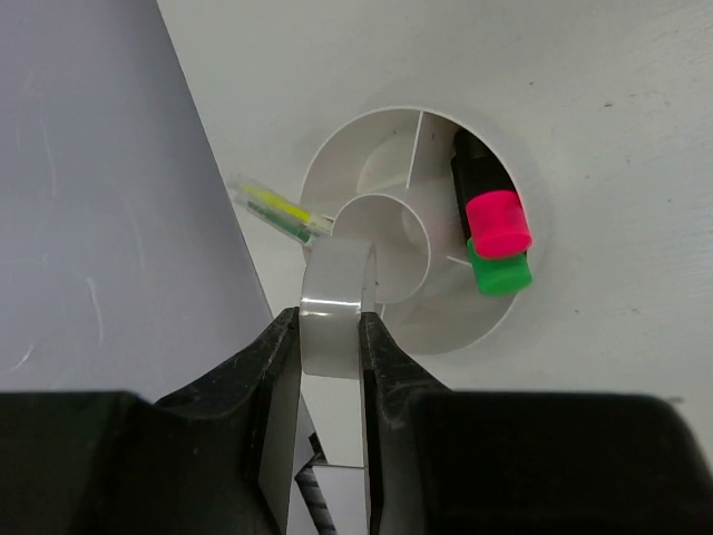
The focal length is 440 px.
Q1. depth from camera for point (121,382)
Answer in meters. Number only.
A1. 0.384

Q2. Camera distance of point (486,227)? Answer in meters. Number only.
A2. 0.206

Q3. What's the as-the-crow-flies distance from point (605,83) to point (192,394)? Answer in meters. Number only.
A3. 0.287

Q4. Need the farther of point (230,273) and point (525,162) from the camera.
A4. point (230,273)

